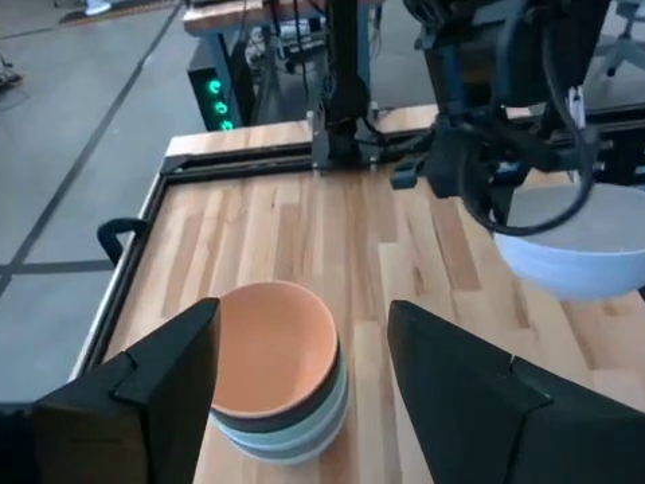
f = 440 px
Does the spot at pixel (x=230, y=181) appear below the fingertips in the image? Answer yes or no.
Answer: No.
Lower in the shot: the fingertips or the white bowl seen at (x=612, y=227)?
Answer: In the shot, the fingertips appear lower than the white bowl seen at (x=612, y=227).
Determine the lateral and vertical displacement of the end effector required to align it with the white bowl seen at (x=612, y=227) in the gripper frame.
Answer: In the gripper's frame, pointing the fingers straight at the white bowl seen at (x=612, y=227) calls for a shift of 0.312 meters right and 0.069 meters down.
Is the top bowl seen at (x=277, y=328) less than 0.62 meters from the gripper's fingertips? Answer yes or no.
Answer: Yes
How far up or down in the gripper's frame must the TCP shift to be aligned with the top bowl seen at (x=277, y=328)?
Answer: The up/down offset of the top bowl seen at (x=277, y=328) from the tool axis, in the gripper frame, is 0.176 meters down.
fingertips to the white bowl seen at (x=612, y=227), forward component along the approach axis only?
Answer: Along the tool axis, the white bowl seen at (x=612, y=227) sits beyond the tool tip by 0.297 meters.
